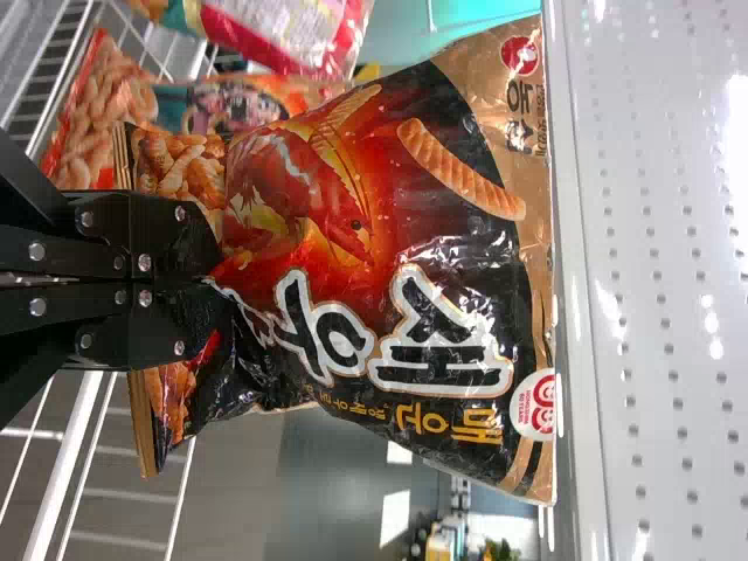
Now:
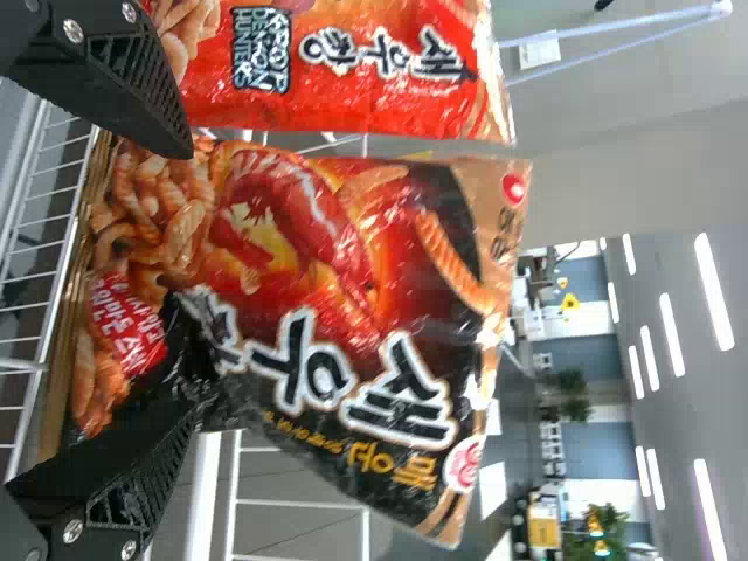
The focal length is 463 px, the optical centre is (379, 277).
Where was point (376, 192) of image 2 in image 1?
moved
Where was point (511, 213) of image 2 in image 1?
moved
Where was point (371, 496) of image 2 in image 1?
moved
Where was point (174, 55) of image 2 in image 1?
[83, 175]
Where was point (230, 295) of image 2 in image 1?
moved
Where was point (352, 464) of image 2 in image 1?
moved
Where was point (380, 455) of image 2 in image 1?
moved
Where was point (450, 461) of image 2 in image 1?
moved
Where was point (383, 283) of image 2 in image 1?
moved
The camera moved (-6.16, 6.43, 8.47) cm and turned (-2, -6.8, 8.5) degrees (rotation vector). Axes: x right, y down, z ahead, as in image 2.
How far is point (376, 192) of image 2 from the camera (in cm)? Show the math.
Match in image 1: it moved, so can't triangulate
Depth: about 19.1 cm
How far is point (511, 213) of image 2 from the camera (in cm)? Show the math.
Match in image 1: it moved, so can't triangulate
Depth: about 20.0 cm
